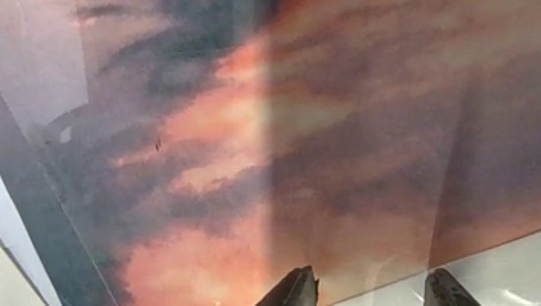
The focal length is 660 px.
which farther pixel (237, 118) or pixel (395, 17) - Pixel (237, 118).
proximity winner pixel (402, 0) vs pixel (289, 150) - Pixel (402, 0).
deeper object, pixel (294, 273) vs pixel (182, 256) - Pixel (182, 256).
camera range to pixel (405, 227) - 14.4 centimetres.
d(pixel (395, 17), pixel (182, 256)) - 8.0 centimetres.
